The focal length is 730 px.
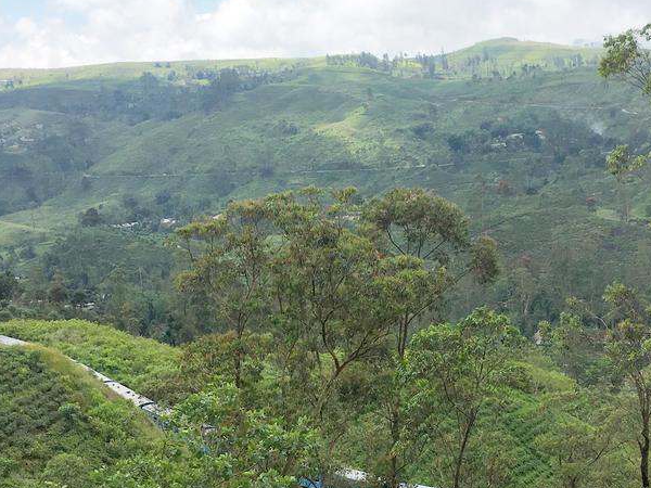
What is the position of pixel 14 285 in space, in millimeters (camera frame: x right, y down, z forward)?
(-21674, 3124, 54170)

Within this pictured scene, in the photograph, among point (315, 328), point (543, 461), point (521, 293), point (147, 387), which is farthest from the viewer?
point (521, 293)

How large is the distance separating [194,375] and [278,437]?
5305mm

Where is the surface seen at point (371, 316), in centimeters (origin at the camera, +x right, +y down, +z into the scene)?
(95, 148, 1476)

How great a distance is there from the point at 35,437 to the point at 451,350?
52.4 feet

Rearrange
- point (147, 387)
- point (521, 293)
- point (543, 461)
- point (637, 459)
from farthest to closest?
point (521, 293) > point (543, 461) > point (147, 387) > point (637, 459)

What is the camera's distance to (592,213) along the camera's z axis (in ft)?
244

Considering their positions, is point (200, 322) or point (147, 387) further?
point (200, 322)

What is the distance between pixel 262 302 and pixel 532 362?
28164 mm

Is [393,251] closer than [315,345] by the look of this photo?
No

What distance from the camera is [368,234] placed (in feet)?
53.7

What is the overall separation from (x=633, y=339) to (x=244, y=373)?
8.82 m

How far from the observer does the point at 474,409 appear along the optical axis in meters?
14.2

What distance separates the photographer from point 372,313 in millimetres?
14710

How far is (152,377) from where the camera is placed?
3122 cm

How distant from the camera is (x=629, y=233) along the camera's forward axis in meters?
66.9

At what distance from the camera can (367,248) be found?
1459cm

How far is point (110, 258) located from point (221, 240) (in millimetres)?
61951

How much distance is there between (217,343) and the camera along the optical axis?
48.0 feet

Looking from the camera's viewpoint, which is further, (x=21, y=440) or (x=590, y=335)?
(x=21, y=440)

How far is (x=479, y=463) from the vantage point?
1585 cm

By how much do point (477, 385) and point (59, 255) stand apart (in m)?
67.6

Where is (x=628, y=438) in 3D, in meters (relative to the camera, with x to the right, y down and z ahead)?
(7.87, 5.06, 17.99)
